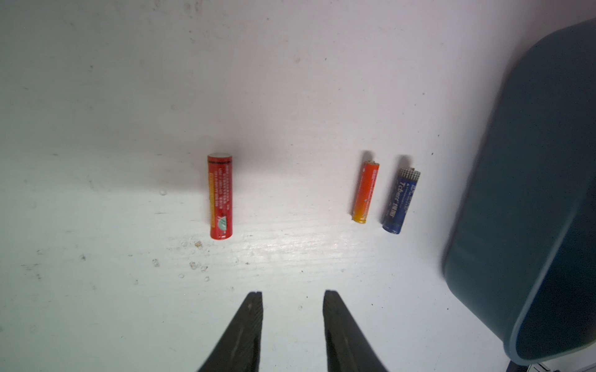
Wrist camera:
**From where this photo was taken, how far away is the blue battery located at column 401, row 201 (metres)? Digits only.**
0.16

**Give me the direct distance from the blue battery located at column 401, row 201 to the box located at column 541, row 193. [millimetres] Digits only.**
82

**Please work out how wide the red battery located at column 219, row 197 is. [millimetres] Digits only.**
13

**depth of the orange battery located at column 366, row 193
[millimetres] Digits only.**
148

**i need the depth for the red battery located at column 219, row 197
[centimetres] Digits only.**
12

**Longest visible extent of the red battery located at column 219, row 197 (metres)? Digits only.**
0.05

